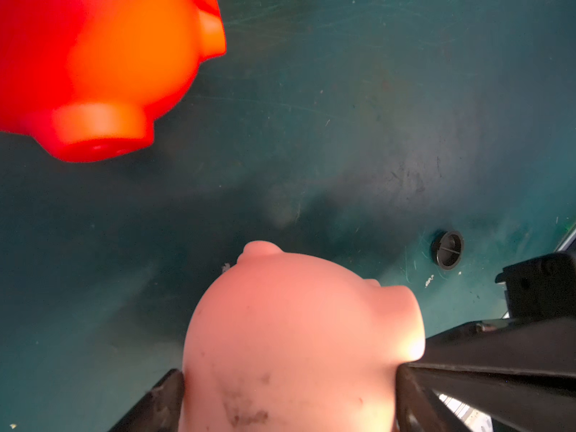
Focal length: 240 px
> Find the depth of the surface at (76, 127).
~6.5 centimetres
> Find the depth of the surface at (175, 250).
~13.9 centimetres
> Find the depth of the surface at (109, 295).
~13.0 centimetres
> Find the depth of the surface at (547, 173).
~26.8 centimetres
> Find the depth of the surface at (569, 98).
~26.1 centimetres
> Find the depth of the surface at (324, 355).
~7.8 centimetres
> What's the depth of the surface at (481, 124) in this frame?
~21.8 centimetres
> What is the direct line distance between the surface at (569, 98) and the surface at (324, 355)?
~37.8 centimetres
